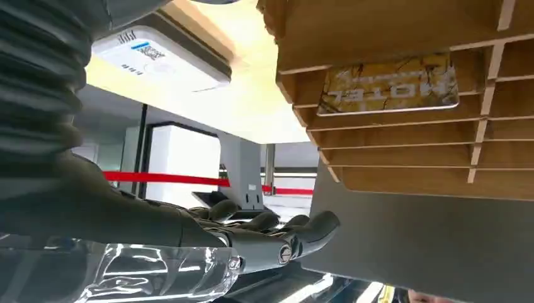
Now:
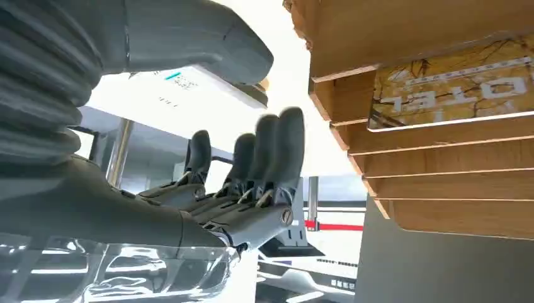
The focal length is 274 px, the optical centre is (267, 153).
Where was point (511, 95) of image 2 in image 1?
[406, 96]
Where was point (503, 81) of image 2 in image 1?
[404, 86]
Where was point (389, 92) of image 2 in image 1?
[334, 87]
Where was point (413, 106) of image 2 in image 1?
[348, 99]
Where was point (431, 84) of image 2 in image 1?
[362, 84]
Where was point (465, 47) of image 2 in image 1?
[387, 57]
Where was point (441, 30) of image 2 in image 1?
[373, 42]
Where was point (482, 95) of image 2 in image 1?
[390, 94]
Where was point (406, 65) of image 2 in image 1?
[349, 67]
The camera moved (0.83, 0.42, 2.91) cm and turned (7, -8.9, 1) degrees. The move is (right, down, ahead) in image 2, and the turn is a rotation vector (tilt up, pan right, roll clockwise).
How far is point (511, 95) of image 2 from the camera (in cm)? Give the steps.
Same point in image 1: (406, 96)
Lens distortion: small
Without the rotation = (406, 96) rotated by (-7, 8.9, -1) degrees = (460, 123)
Disparity in x = 460 − 511 = -51 px
Pixels from centre = 460 − 267 = 193 px
Depth = (focal length × move right − pixels from centre × move ahead) ÷ disparity = (274 × 0.83 − 193 × 2.91) ÷ (-51) = (227.42 − 561.63) ÷ (-51) = -334.21 ÷ (-51) = 6.6 cm
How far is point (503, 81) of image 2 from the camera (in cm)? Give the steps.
Same point in image 1: (404, 86)
Lens distortion: small
Without the rotation = (404, 86) rotated by (-7, 8.9, -1) degrees = (457, 113)
Disparity in x = 457 − 503 = -46 px
Pixels from centre = 457 − 267 = 190 px
Depth = (focal length × move right − pixels from centre × move ahead) ÷ disparity = (274 × 0.83 − 190 × 2.91) ÷ (-46) = (227.42 − 552.9) ÷ (-46) = -325.48 ÷ (-46) = 7.1 cm
